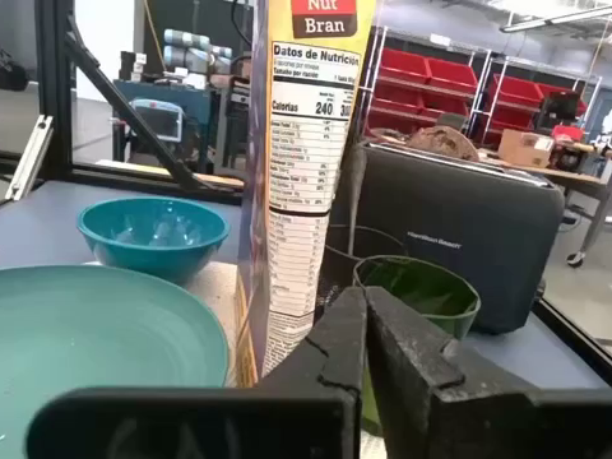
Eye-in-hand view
does point column 365, row 281 sit closer to the lens than point column 539, row 230 does
Yes or no? Answer: Yes.
Now find how far point column 539, row 230 is from point column 365, row 281. Answer: Approx. 7.9 in.
Now determine: point column 364, row 214 or point column 573, row 267, which is farther from the camera? Answer: Point column 573, row 267.
Compute the depth of point column 511, row 217 in camera coordinates. Answer: Approx. 15.7 in.
